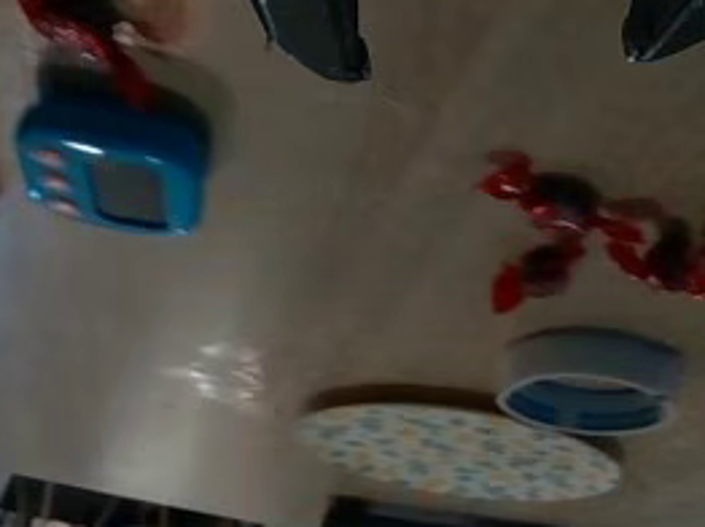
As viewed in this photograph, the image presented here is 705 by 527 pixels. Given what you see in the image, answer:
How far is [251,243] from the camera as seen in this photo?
0.418 meters

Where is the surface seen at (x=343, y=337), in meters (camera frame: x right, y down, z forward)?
(-0.004, 0.033, 0.504)

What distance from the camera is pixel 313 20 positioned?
0.090 m

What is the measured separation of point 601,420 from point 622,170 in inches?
8.55

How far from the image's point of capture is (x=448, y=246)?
0.390m

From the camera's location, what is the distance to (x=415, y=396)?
0.569 m

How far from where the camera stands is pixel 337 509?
0.821m

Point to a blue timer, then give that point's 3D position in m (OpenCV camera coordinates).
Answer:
(114, 146), at (-0.072, -0.036, 0.330)

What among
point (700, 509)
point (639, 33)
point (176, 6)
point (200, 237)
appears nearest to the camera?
point (639, 33)

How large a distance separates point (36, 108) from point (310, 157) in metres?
0.084

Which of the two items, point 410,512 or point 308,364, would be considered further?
point 410,512

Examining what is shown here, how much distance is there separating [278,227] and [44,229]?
4.16 inches

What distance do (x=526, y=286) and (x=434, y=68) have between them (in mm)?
121

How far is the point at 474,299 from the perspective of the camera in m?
0.434

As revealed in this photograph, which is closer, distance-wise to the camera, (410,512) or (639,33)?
(639,33)

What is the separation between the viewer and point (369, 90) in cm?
30.6

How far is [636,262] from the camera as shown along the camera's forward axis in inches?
13.69

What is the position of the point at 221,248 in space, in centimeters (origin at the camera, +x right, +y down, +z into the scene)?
(-5.1, -0.6, 42.9)
